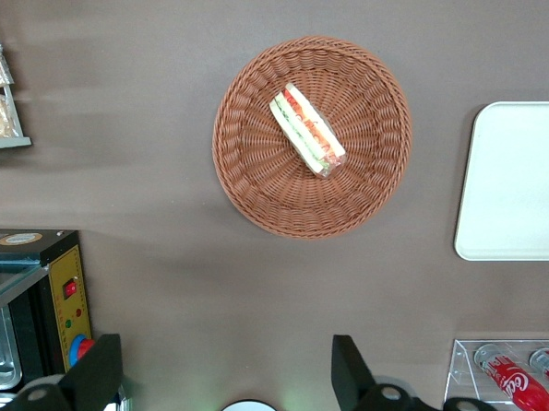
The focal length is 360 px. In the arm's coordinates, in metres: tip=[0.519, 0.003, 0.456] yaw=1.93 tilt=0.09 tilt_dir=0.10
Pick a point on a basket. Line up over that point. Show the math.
Basket: at (267, 182)
Spot straight below the gripper: (253, 190)
Error right in the picture: about 0.022 m
Error up in the picture: about 0.013 m
Picture right, in the arm's axes = (cos(yaw), sin(yaw)) = (cos(1.93), sin(1.93)) = (-0.352, 0.936)
Picture up, in the arm's axes = (-sin(yaw), cos(yaw)) = (-0.936, -0.352)
Move = error right * picture right + error up * picture up = 0.022 * (-0.352, 0.936) + 0.013 * (-0.936, -0.352) = (-0.020, 0.016) m
Target = tip + move = (0.519, 0.003) + (-0.020, 0.016) = (0.499, 0.019) m
Distance to move = sqrt((-0.020)^2 + 0.016^2) = 0.026 m
Already lined up (within 0.02 m)? 0.026 >= 0.02, so no
